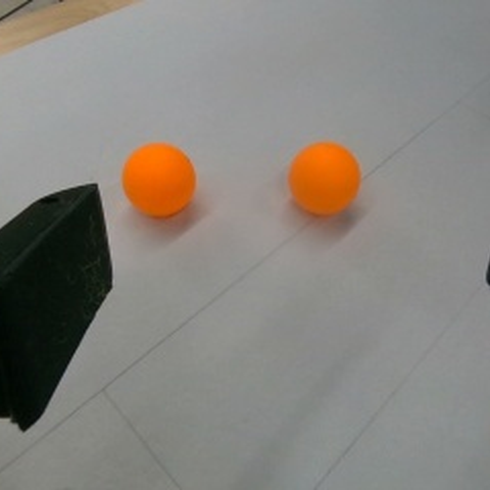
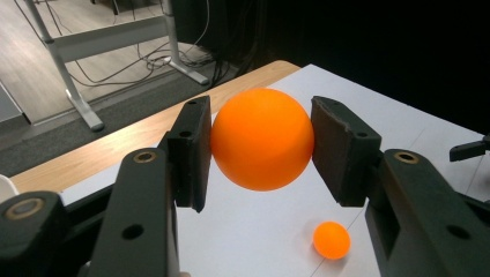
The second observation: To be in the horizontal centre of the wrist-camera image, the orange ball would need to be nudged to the left.
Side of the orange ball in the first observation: left.
